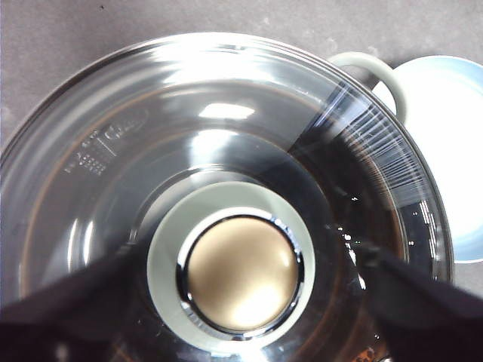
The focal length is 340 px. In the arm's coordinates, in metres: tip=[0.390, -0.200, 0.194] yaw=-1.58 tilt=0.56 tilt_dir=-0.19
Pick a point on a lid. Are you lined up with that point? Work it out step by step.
Lid: pixel (141, 169)
Going straight down, the gripper lands at: (247, 250)
Error right in the picture ≈ -0.049 m
Error up in the picture ≈ 0.042 m
Picture right, in the arm's axes = (cos(yaw), sin(yaw)) = (cos(-1.58), sin(-1.58)) = (-0.009, -1.000)
Picture up, in the arm's axes = (-sin(yaw), cos(yaw)) = (1.000, -0.009)
Move = error right * picture right + error up * picture up = -0.049 * (-0.009, -1.000) + 0.042 * (1.000, -0.009) = (0.042, 0.049) m
Goal = tip + move = (0.390, -0.200) + (0.042, 0.049) = (0.432, -0.151) m
Length of the move = sqrt(0.042^2 + 0.049^2) = 0.065 m
Lined up (within 0.02 m)? 0.065 >= 0.02, so no
